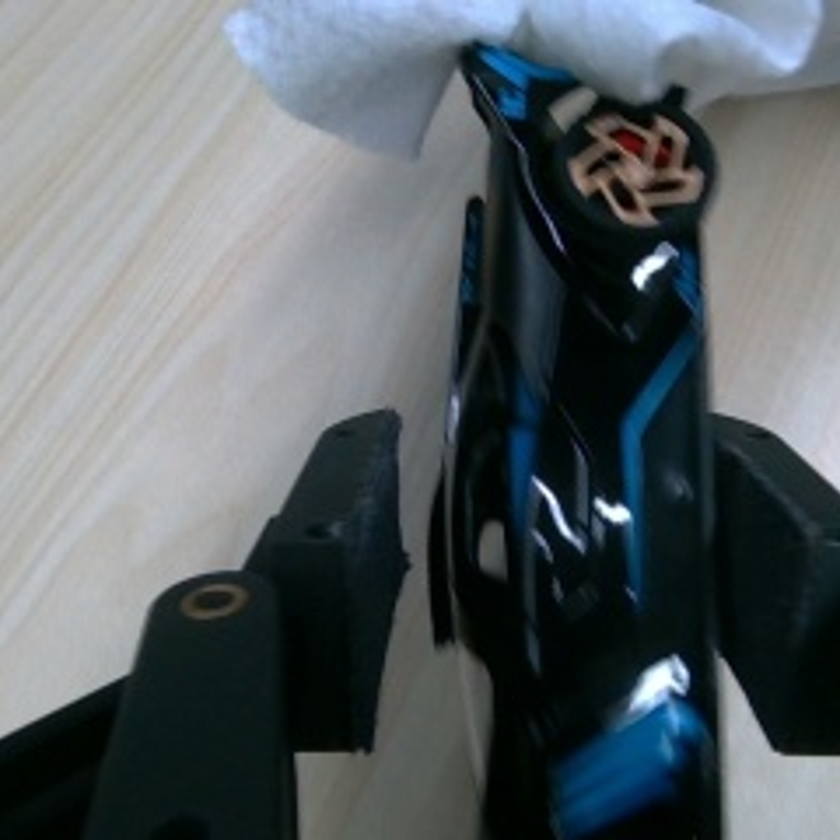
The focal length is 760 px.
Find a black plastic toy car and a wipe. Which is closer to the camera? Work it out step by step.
Black plastic toy car: at (572, 575), depth ≈ 7.6 cm
Wipe: at (348, 61), depth ≈ 11.2 cm
Compare the depths: 7.6 < 11.2
Closer to the camera: black plastic toy car
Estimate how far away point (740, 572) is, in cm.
8.4
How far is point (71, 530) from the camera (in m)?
0.15
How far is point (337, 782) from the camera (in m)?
0.14
